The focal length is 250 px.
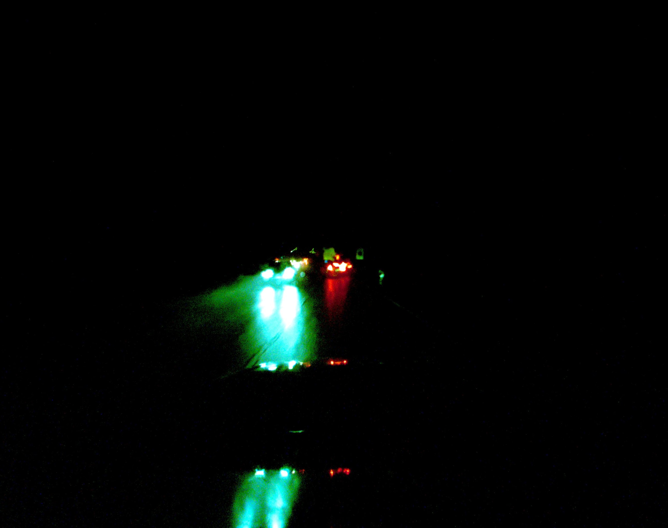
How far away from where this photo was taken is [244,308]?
8.74 metres

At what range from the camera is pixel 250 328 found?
19.9ft

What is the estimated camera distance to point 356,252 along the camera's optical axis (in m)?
36.2

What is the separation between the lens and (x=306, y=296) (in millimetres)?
11475

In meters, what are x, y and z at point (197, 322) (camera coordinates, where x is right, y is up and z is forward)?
(-3.89, -1.62, 6.86)

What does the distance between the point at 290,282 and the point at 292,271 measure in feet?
2.86

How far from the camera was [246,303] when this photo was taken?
396 inches

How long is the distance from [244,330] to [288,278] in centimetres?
1445

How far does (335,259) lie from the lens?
2841 inches

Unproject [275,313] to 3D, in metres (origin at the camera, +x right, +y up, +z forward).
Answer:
(-1.96, -1.55, 7.76)

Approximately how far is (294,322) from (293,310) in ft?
5.71

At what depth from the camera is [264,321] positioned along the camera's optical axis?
21.9 feet

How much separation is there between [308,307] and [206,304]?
452 centimetres

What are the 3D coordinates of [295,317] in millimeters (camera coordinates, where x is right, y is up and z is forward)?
(-1217, -1544, 7138)

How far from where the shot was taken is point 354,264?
36.3 metres

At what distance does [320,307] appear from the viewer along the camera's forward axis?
27.9 ft

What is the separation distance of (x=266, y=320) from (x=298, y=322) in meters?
0.94
